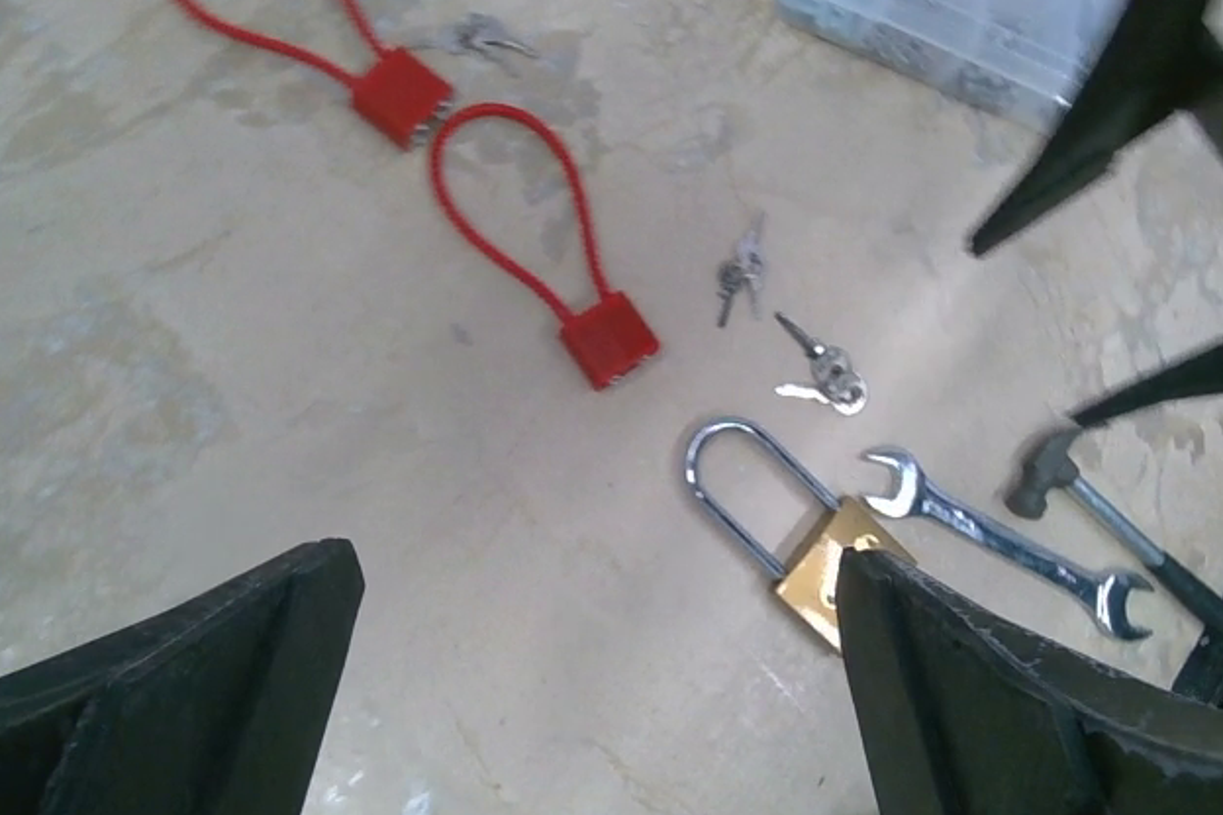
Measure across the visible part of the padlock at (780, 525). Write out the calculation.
Real size: about 4.7 cm
Edges: (752, 556), (820, 484)
Size in the image = sqrt((820 - 752)^2 + (556 - 484)^2) = 99 px
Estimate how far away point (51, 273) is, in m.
0.322
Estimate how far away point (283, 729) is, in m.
0.117
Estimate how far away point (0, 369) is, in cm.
31.2
